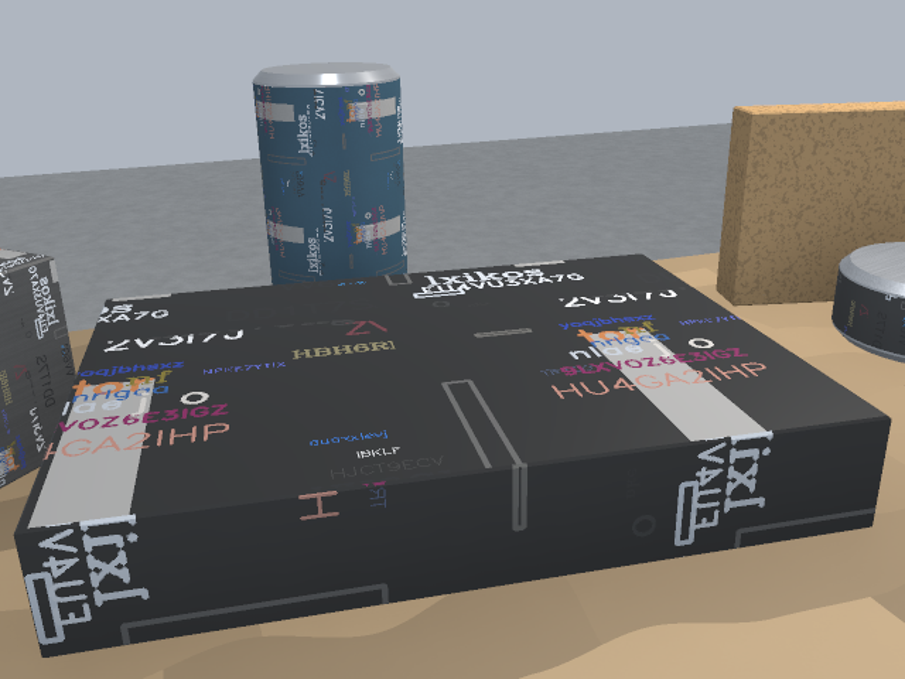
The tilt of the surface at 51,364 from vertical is 0 deg.
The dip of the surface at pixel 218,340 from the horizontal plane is 0 deg.
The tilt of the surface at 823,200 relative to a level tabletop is 90 deg.
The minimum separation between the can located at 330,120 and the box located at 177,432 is 17 mm.
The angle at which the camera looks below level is 22 deg.
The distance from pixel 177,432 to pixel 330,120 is 174 mm.
